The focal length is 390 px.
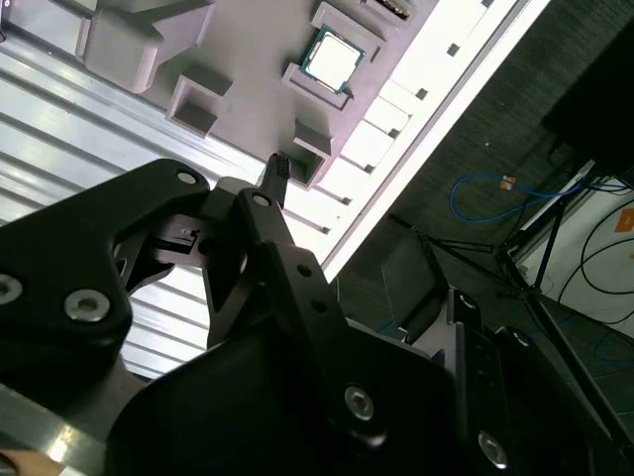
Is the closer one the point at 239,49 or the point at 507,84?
the point at 239,49

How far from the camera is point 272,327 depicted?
0.08 m

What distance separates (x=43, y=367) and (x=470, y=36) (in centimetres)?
34.3

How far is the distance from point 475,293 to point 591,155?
725mm

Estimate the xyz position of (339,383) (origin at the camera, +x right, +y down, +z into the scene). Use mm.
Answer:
(4, 25, 66)

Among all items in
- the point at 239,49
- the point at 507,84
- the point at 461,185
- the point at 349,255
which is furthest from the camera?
the point at 461,185

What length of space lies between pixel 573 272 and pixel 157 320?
4.626ft

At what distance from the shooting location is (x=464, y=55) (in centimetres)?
31.2

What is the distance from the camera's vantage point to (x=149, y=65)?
7.20 inches

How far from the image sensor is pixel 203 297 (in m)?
0.46

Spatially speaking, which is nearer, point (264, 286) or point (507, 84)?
point (264, 286)

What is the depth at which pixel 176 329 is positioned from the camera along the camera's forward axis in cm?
49.3

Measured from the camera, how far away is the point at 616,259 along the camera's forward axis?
1.33 meters

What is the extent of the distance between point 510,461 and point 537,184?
1448 millimetres

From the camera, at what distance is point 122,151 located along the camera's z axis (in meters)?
0.36

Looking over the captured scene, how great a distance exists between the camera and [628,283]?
4.556 feet

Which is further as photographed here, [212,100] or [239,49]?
[212,100]

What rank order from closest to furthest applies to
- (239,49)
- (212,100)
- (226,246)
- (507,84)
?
1. (226,246)
2. (239,49)
3. (212,100)
4. (507,84)

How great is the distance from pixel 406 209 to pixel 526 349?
1301mm

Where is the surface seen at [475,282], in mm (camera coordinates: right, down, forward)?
(632, 183, 1545)

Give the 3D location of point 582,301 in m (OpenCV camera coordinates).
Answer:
(0.998, 0.247, 1.450)

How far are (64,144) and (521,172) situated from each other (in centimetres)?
131.0

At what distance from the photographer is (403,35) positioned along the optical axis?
297mm
